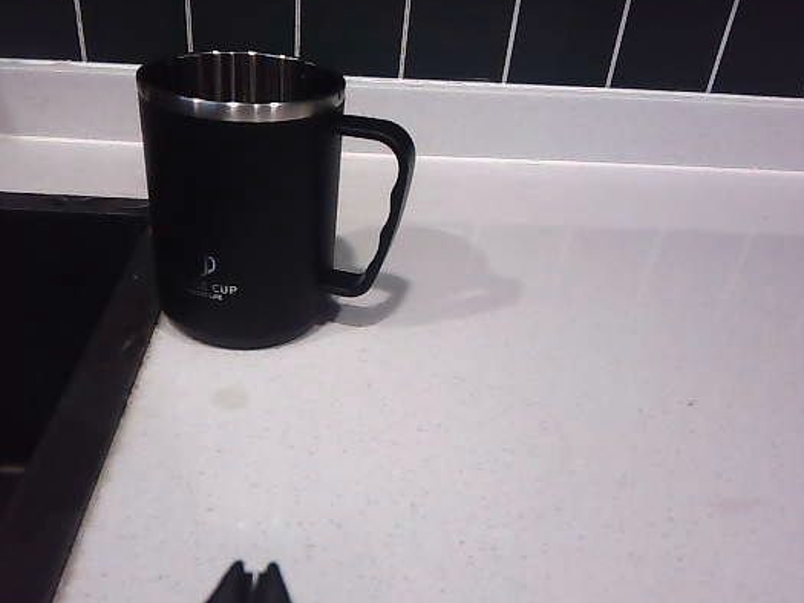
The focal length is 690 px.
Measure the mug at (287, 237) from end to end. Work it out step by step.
Physical size ≈ 12.9 cm
Edges: (269, 56), (298, 336)
Apparent size = √((298 - 269)² + (336 - 56)²) = 281 px
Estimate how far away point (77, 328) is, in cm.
44.7
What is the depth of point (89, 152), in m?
0.51
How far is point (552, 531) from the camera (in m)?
0.24
